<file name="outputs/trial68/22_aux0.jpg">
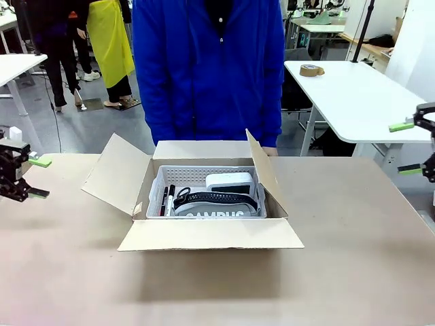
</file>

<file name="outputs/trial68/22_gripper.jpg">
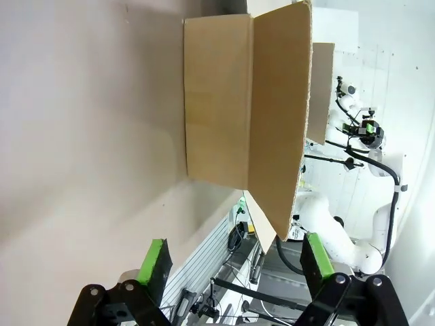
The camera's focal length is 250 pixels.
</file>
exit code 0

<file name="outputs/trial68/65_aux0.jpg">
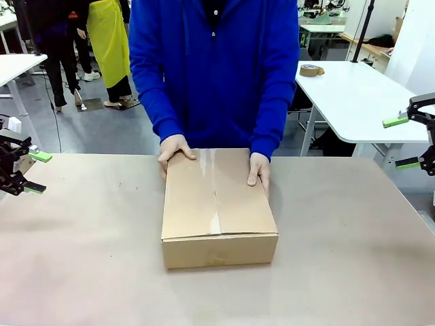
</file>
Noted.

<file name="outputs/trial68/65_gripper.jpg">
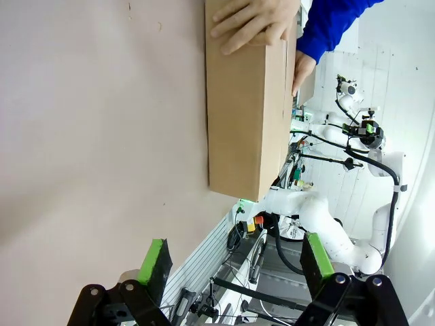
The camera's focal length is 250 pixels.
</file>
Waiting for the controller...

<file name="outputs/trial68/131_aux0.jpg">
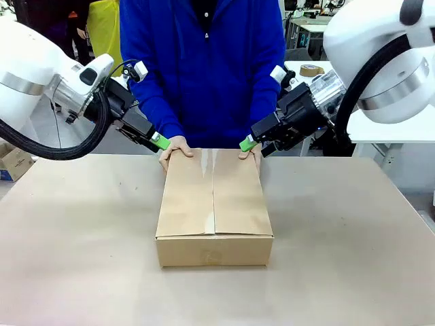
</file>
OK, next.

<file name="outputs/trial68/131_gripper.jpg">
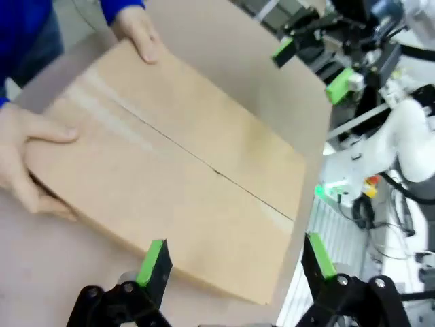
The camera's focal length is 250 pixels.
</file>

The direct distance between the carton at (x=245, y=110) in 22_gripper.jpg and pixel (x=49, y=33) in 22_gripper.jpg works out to 244 mm.
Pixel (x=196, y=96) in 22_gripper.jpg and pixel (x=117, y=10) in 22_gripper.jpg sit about 165 mm from each other.
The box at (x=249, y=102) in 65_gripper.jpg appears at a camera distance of 369 mm.
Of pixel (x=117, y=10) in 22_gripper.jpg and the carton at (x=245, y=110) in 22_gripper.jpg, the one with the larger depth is the carton at (x=245, y=110) in 22_gripper.jpg.
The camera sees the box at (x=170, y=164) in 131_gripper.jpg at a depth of 280 mm.
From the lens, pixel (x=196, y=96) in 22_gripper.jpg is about 338 mm away.
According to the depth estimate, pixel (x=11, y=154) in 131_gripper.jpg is 179 mm from the camera.
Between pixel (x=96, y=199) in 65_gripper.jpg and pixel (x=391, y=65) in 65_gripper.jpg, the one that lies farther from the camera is pixel (x=391, y=65) in 65_gripper.jpg.
